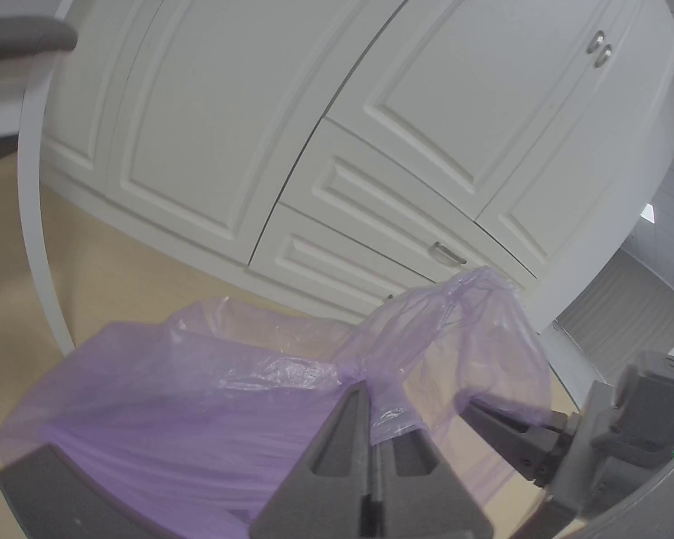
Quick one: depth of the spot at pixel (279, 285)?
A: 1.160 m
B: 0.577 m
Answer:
B
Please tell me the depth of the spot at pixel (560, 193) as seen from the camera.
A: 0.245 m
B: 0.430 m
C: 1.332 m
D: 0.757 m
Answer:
B
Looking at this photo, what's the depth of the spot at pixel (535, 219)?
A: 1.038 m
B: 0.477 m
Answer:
B
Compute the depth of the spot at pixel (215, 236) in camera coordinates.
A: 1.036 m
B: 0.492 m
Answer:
B
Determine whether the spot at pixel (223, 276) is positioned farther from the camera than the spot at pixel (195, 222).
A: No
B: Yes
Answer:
B
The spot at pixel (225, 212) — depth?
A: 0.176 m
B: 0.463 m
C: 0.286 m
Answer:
B
